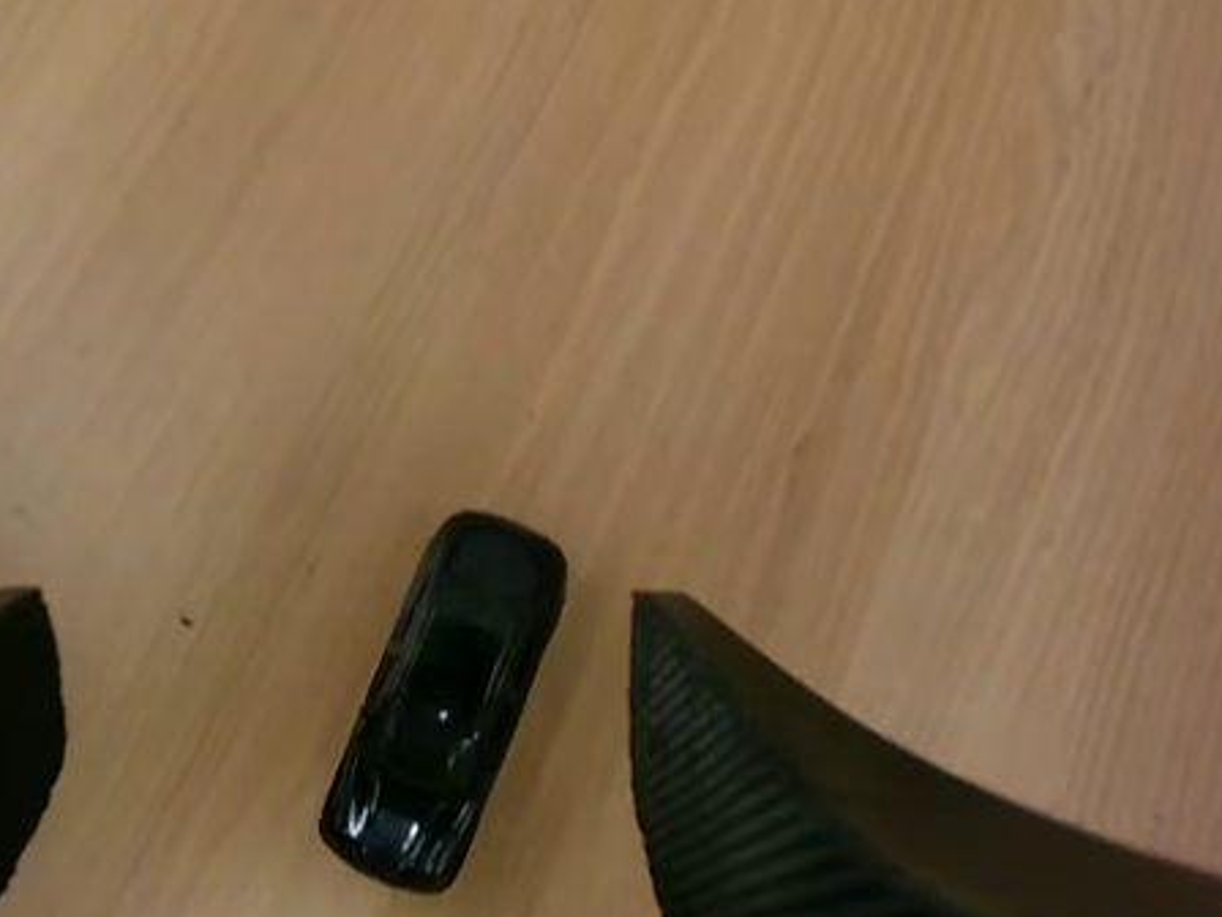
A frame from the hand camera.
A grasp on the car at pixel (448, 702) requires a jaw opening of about 27 millimetres.
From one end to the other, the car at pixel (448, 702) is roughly 66 millimetres.
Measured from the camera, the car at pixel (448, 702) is 187 millimetres away.
